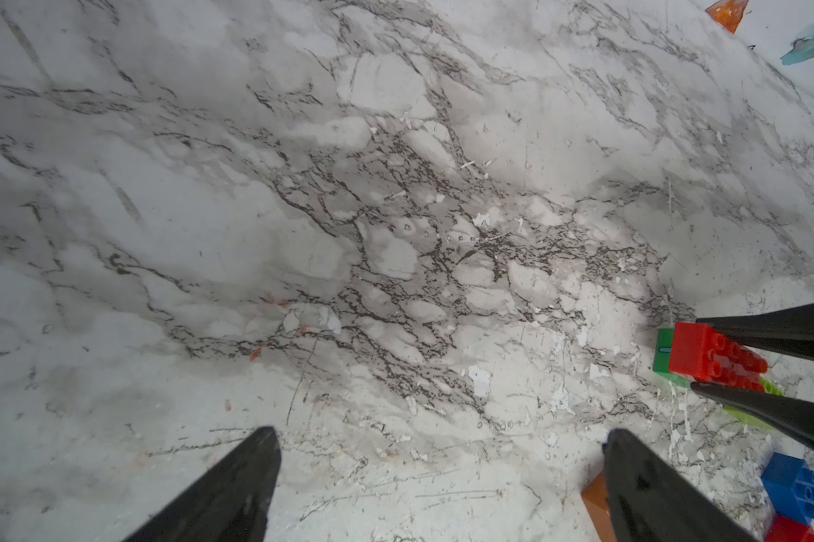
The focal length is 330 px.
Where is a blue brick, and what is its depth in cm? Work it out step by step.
Location: (789, 483)
Endpoints: (783, 516), (804, 461)
Span in pixels = √((804 − 783)² + (516 − 461)²) = 59 px
Real span ≈ 4.4 cm
Distance = focal length × real span ÷ span in pixels = 330 × 4.4 ÷ 59 = 24.6 cm
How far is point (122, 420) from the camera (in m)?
0.135
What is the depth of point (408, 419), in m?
0.176
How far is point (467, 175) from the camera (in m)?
0.218
